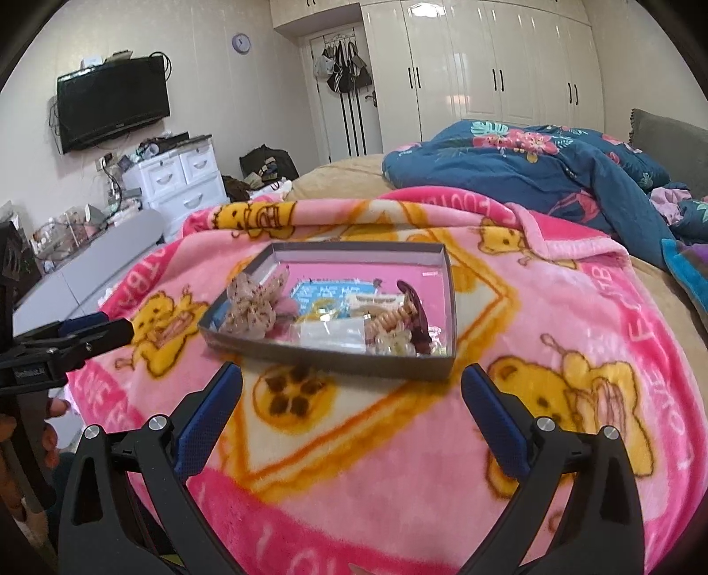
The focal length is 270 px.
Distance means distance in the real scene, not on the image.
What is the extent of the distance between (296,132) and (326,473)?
328.0 cm

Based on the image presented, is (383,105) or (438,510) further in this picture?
(383,105)

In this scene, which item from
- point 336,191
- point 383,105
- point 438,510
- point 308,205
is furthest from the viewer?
point 383,105

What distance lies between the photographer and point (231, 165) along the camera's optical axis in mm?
1962

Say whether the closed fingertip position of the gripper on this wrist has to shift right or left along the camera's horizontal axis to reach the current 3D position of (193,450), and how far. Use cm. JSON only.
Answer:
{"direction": "left", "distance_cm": 5.0}

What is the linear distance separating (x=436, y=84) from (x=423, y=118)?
0.387m

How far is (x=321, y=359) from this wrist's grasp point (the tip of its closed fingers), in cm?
14.2

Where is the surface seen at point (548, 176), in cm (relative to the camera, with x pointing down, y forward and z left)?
(-25.9, 45.3, -44.3)

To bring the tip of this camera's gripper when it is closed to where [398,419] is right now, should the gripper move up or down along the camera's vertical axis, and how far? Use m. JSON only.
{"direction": "down", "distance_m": 0.079}

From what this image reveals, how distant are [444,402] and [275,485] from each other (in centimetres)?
16.9

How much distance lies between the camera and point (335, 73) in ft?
8.026

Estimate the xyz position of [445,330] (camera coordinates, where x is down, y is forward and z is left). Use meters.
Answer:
(0.046, 0.304, -0.110)

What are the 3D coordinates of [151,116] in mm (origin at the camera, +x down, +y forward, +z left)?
(-1056, 1042, 1216)

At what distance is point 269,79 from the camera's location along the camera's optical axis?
206.7 cm

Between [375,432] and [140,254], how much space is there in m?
1.336

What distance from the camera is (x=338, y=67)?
238.5cm

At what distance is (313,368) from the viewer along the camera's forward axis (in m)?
0.281

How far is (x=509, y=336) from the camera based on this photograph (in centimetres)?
27.8

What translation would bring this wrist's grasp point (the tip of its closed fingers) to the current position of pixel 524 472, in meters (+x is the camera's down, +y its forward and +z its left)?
(0.014, -0.078, -0.047)

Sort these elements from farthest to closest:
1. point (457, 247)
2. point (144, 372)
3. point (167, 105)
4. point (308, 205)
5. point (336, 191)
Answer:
point (167, 105) → point (336, 191) → point (308, 205) → point (457, 247) → point (144, 372)

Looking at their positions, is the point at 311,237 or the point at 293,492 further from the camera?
the point at 311,237

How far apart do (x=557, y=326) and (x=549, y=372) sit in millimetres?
77

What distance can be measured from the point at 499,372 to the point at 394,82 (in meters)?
2.724

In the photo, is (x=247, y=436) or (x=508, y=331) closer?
(x=247, y=436)

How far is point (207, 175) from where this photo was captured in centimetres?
137.8

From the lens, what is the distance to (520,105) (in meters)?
1.693

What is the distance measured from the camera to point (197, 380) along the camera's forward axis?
27.5 centimetres
